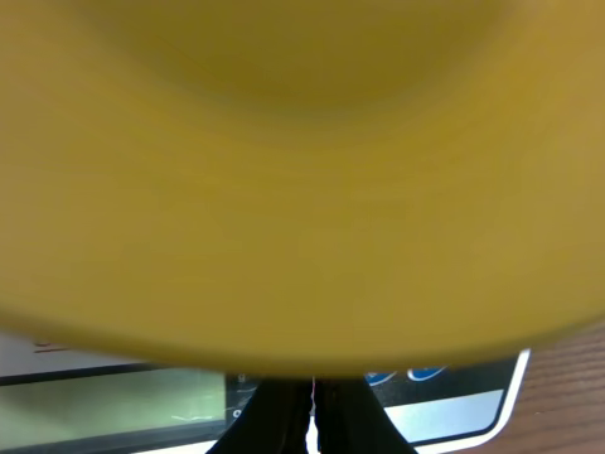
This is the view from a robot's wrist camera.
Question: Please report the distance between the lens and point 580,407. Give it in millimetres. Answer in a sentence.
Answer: From where the picture was taken, point 580,407 is about 153 mm away.

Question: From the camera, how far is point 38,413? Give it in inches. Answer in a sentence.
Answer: From the viewpoint of this photo, point 38,413 is 3.4 in away.

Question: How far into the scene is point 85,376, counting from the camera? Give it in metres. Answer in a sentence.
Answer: The camera sees point 85,376 at a depth of 0.085 m.

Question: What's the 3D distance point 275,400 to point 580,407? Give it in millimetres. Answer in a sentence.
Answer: A string stretched from point 275,400 to point 580,407 would measure 147 mm.

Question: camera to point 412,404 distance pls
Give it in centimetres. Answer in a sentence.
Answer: The range from the camera to point 412,404 is 11.1 cm.

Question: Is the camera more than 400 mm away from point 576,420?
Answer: no

